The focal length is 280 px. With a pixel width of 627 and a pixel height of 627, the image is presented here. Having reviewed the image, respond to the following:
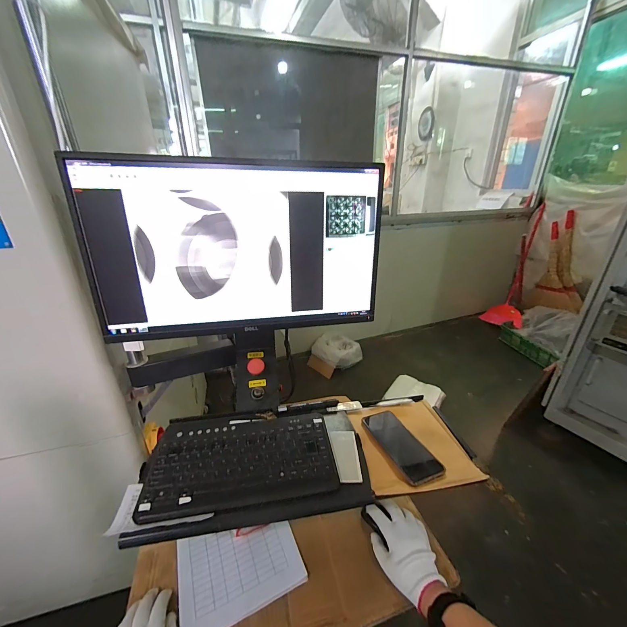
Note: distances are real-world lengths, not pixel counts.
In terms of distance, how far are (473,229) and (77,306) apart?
8.185 ft

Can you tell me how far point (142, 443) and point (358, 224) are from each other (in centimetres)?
78.3

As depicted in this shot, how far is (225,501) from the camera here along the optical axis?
448 mm

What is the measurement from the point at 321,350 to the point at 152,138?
1.59 meters

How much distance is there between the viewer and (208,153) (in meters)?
1.62

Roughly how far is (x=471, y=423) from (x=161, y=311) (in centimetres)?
187.5

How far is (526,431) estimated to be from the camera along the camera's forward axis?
153.4cm

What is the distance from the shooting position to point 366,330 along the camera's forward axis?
8.200 feet

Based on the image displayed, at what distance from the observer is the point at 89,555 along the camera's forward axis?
971mm

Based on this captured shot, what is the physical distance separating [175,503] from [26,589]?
98.5 centimetres

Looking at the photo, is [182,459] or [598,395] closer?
[182,459]

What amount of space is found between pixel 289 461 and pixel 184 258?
0.41m

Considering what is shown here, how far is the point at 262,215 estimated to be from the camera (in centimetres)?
53.5

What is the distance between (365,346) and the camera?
7.134ft

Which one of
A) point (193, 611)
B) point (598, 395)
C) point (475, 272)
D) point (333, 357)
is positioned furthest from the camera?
point (475, 272)

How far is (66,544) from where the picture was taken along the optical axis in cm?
95.6

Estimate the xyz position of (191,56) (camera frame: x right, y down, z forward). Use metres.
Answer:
(-0.606, -1.275, 1.402)

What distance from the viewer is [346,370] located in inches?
83.51

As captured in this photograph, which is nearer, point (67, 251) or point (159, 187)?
point (159, 187)

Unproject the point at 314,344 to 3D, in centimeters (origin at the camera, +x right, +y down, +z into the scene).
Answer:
(0.9, 23.9, 220.5)

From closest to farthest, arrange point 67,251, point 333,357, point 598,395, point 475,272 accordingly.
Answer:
point 67,251 → point 598,395 → point 333,357 → point 475,272

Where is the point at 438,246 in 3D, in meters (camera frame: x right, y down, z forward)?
(1.024, -0.548, 2.320)

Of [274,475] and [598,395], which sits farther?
[598,395]
